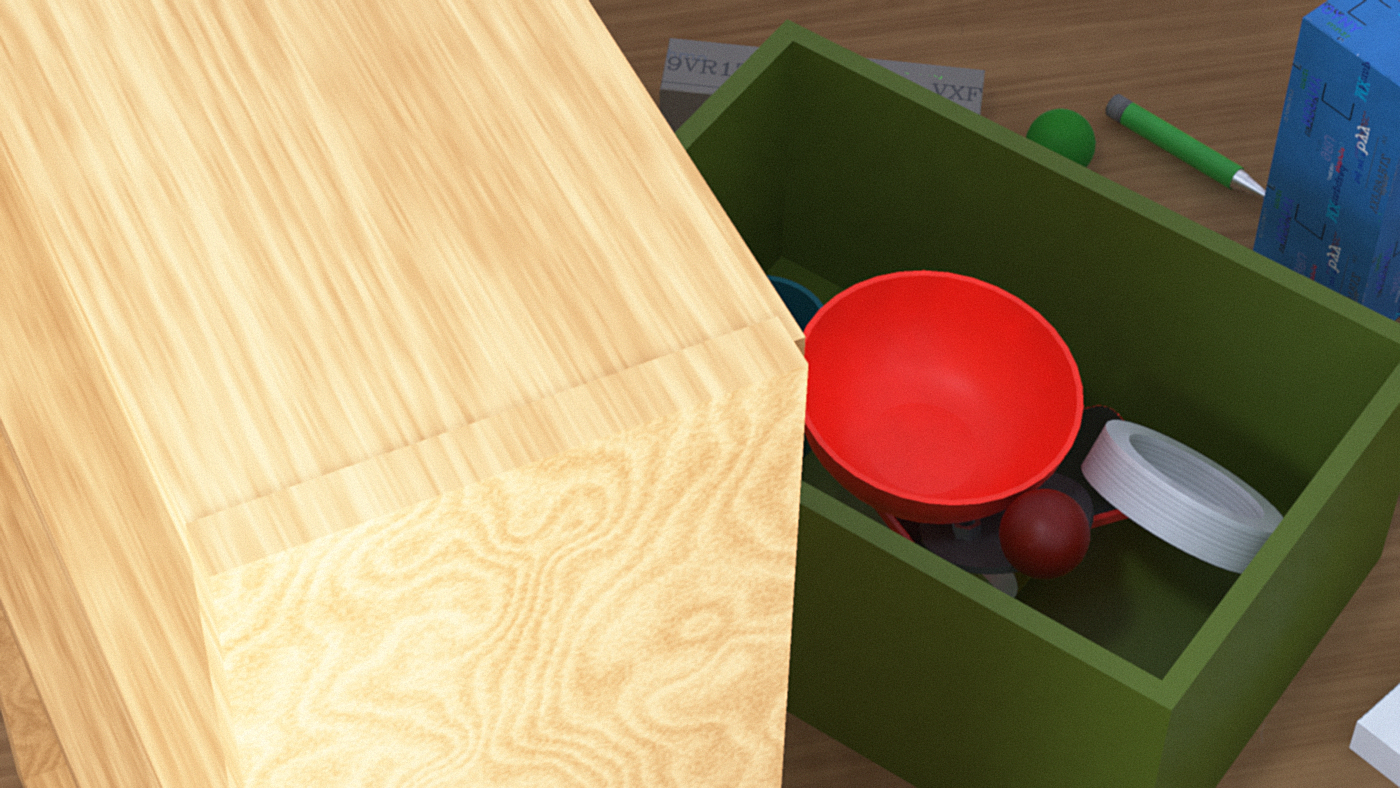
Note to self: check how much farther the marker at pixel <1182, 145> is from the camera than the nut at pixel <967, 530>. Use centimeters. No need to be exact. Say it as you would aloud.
twenty-nine centimetres
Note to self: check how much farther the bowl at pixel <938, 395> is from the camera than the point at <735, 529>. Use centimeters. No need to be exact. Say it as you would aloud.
eighty-two centimetres
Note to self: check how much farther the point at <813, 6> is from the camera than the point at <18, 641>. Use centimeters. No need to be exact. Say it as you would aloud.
sixty-two centimetres
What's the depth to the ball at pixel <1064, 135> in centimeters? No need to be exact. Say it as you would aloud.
one hundred eighty-eight centimetres
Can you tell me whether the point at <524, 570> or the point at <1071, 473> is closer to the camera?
the point at <524, 570>
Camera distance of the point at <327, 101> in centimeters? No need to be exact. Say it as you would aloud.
eighty-eight centimetres
